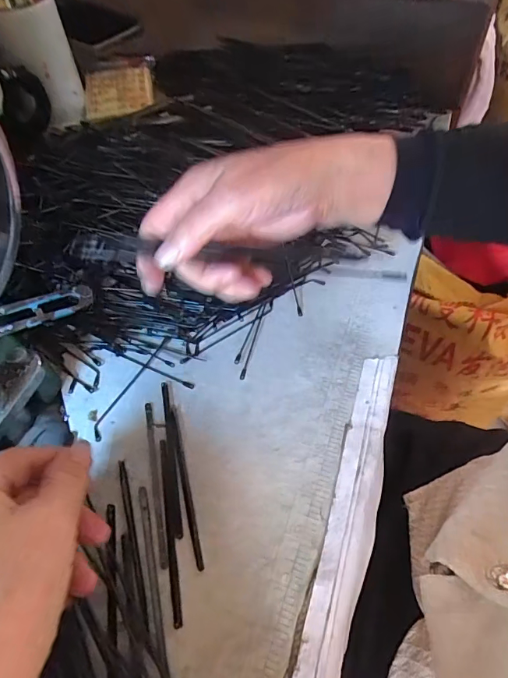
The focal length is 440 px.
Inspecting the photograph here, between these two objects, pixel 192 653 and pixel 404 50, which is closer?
pixel 192 653

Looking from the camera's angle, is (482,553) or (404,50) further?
(404,50)

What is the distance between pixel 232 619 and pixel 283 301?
0.682ft

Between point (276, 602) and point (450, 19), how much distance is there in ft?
1.80

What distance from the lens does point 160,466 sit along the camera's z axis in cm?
26.7

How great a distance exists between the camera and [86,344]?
1.047 feet

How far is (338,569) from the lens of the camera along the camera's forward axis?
22.8 centimetres

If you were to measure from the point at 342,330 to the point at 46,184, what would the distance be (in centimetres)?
25.0

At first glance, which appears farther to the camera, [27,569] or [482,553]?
[482,553]

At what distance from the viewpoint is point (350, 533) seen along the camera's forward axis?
9.44 inches

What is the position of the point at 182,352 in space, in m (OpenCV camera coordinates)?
(-0.051, 0.010, 0.315)

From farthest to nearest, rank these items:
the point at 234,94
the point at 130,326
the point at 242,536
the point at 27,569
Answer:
the point at 234,94 → the point at 130,326 → the point at 242,536 → the point at 27,569

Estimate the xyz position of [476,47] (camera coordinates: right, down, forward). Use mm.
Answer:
(247, -323, 486)

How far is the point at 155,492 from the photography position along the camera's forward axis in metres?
0.26

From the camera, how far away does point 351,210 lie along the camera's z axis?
286 millimetres

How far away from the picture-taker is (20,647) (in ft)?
0.47

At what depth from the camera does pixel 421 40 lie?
47.2cm

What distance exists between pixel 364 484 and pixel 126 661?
0.487 ft

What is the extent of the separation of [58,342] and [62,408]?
0.173 ft

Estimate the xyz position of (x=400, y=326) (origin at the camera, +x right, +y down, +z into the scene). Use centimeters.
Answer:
(10.8, -0.9, 32.3)

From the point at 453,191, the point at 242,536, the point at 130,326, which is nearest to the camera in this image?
the point at 242,536

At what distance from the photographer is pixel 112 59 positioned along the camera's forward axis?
18.78 inches

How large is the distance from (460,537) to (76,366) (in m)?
0.26
